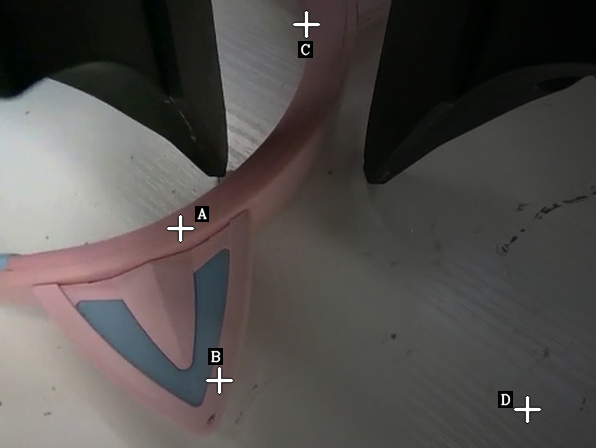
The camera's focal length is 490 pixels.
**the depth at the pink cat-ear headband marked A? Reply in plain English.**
That's 4.6 in.

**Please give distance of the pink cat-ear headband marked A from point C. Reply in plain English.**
Roughly 4.1 in.

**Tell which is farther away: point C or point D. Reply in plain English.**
Point C is the more distant one.

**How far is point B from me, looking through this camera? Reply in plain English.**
I'd estimate 4.2 in.

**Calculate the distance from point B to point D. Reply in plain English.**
Roughly 3.0 in.

